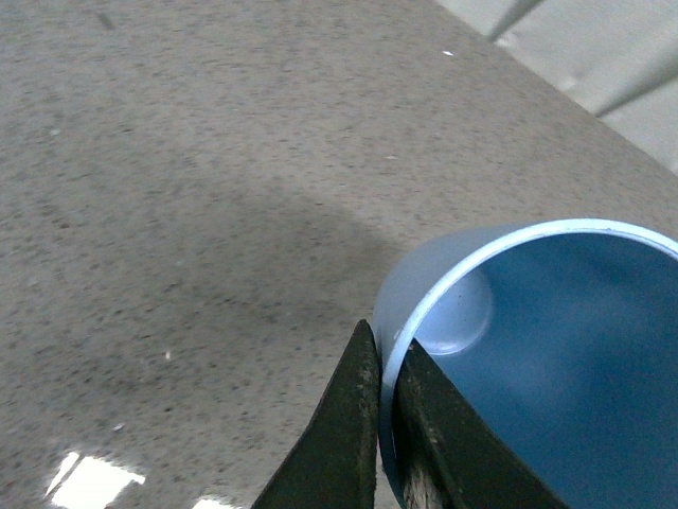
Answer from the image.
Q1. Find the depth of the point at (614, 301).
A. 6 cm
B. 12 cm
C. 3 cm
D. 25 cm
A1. B

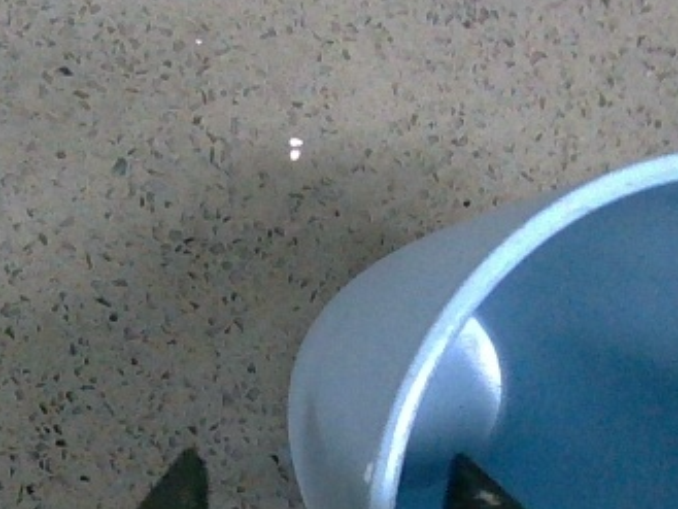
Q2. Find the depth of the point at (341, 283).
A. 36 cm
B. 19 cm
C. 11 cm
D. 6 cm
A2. B

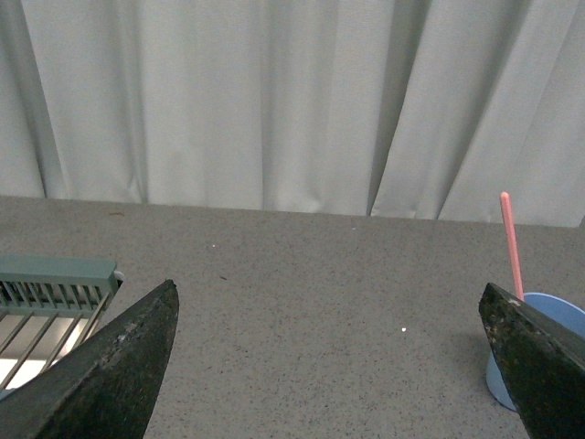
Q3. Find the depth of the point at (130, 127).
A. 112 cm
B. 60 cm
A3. B

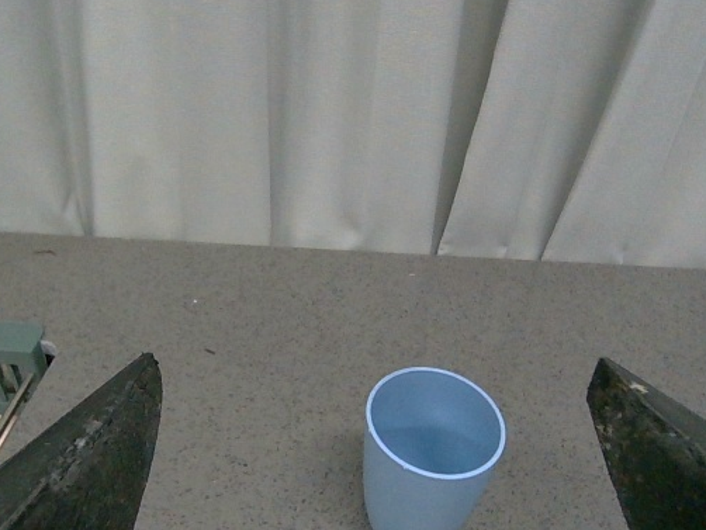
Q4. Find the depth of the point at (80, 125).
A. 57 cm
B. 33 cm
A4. A

